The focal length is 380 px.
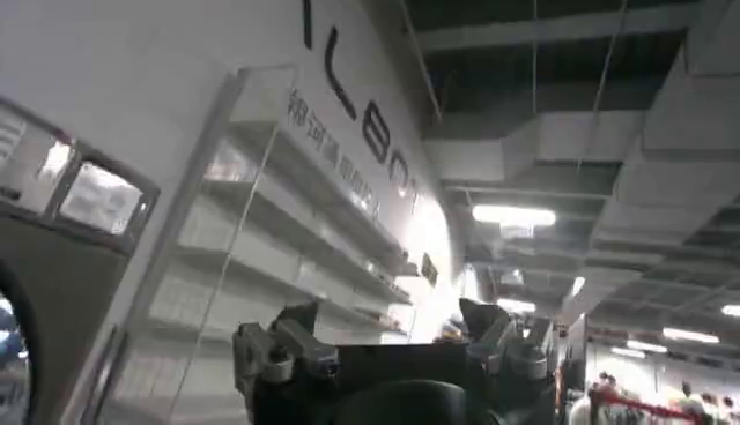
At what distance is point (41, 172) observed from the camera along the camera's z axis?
1.765 feet

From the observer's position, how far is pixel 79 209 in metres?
0.595

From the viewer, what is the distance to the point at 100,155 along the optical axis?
613mm

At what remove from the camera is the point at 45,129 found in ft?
1.765

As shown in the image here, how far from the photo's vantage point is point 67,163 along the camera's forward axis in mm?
568

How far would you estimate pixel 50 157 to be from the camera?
1.792ft

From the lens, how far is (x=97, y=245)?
633mm

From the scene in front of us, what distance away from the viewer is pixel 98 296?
651 mm

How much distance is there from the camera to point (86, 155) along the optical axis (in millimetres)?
592
